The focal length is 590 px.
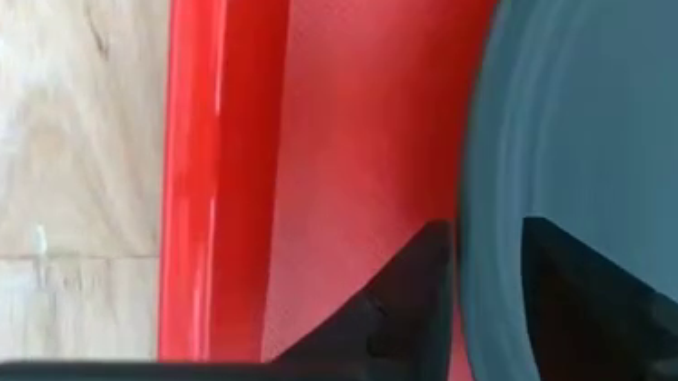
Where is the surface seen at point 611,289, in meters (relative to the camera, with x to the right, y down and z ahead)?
(0.035, 0.013, 0.071)

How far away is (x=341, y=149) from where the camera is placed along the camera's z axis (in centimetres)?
14.2

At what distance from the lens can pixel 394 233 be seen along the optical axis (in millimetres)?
150

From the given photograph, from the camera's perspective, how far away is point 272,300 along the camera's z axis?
149 millimetres

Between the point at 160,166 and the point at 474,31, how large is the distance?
0.080 m

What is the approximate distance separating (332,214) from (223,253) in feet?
0.096

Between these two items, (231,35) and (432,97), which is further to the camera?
(432,97)

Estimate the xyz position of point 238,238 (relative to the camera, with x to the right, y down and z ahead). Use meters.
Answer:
(-0.021, 0.010, 0.132)

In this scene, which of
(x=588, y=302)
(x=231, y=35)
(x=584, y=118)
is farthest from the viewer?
(x=584, y=118)

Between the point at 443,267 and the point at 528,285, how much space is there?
0.022m

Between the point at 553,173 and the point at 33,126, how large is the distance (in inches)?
4.54

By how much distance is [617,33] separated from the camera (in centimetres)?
13.0

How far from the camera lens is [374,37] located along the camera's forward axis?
135 mm

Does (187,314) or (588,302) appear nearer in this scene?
(588,302)

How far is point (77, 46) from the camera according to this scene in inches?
5.03

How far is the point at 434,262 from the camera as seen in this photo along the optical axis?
84 millimetres

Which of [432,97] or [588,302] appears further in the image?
[432,97]

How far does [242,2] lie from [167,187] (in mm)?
38

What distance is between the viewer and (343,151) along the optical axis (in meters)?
0.142

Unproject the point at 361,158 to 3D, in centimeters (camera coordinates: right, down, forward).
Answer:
(0.6, -0.8, 14.3)

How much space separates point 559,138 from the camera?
134 mm

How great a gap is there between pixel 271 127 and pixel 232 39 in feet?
0.084

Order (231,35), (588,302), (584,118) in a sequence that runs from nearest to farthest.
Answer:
(588,302) → (231,35) → (584,118)
